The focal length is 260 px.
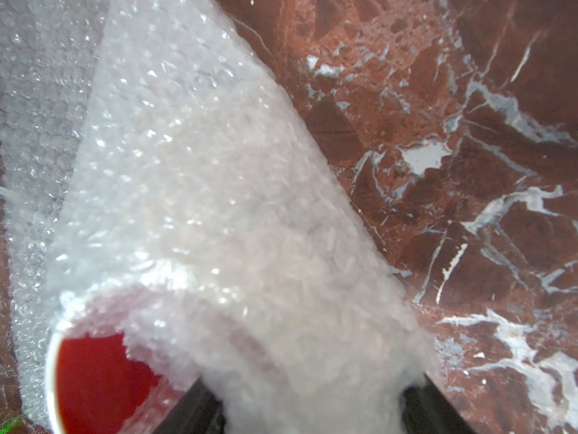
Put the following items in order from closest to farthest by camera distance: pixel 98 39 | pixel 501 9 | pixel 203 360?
pixel 203 360
pixel 501 9
pixel 98 39

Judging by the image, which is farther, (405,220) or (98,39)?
(98,39)

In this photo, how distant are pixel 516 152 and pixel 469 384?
4.40 inches

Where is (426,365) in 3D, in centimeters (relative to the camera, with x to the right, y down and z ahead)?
(7.2, 7.2, 13.1)

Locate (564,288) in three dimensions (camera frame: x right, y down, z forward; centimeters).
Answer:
(13.0, 3.1, 11.2)

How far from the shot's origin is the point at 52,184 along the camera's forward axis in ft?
0.586

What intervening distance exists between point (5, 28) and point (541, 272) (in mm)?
329

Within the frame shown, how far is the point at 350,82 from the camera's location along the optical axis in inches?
4.96

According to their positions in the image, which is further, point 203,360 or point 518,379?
point 518,379

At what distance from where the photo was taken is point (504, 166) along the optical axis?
112 millimetres

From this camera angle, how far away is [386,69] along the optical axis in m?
0.121

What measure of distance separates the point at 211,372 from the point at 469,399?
141 millimetres

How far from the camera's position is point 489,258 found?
0.392ft

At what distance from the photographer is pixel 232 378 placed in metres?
0.068

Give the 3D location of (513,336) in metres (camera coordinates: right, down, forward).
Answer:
(0.112, 0.056, 0.121)

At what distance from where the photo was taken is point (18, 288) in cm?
20.8

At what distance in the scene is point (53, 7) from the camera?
16.2cm

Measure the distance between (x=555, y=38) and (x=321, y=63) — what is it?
0.101 m

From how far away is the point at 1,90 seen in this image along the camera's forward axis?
182 millimetres

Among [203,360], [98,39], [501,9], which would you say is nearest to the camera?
[203,360]

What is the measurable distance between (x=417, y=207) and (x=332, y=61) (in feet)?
0.262

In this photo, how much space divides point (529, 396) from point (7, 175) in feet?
1.101
